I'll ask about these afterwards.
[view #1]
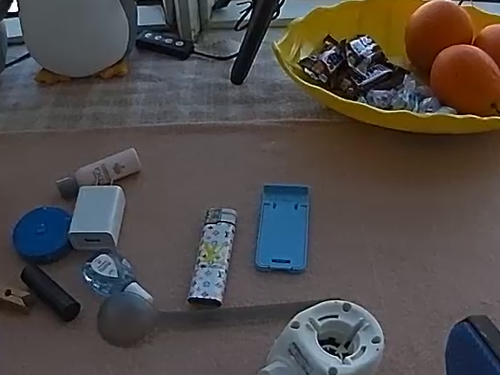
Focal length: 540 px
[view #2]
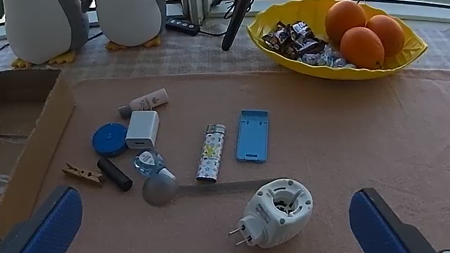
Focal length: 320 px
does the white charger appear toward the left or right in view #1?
left
